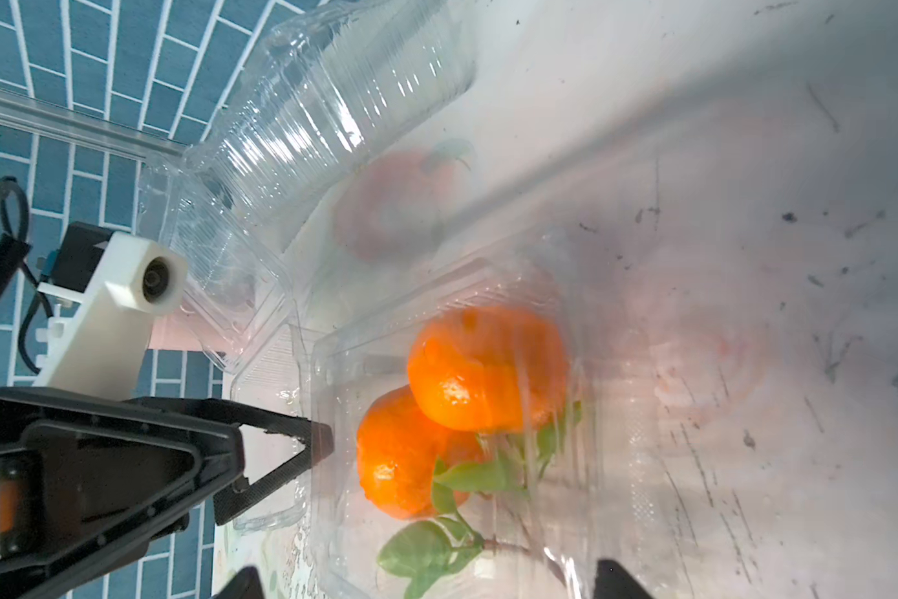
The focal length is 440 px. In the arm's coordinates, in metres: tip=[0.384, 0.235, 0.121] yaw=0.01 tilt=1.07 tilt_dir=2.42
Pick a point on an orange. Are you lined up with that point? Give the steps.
Orange: pixel (404, 441)
Spot straight below the gripper: (663, 514)
Error right in the image ≈ -0.069 m
Error up in the image ≈ 0.022 m
Image right, in the arm's axes = (cos(yaw), sin(yaw)) = (cos(0.01), sin(0.01)) = (1.000, 0.010)
Image up, in the arm's axes = (-sin(yaw), cos(yaw)) = (-0.010, 1.000)
Move = error right × image right + error up × image up = -0.069 × (1.000, 0.010) + 0.022 × (-0.010, 1.000) = (-0.069, 0.021) m
New position = tip + move = (0.384, 0.235) + (-0.069, 0.021) = (0.315, 0.256) m
Distance to move = √((-0.069)² + 0.021²) = 0.072 m
Lined up (within 0.02 m)? 0.072 ≥ 0.02, so no
